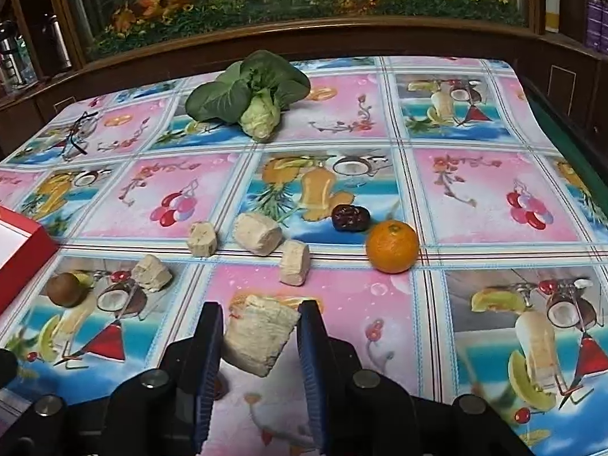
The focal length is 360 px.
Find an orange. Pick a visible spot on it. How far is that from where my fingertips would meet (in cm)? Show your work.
Where the fingertips would meet: pixel (259, 321), depth ~ 12.9 cm
Orange: pixel (393, 245), depth ~ 18.3 cm
Forward = object depth - fingertip depth = 18.3 - 12.9 = 5.4 cm
Right of the fingertips ~ 7.3 cm
Down from the fingertips ~ -2.5 cm
Total distance = sqrt(forward**2 + right**2 + down**2) = sqrt(5.4**2 + 7.3**2 + (-2.5)**2) = 9.4 cm
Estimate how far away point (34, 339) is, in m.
0.199
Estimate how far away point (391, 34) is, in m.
0.938
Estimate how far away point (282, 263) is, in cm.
19.4
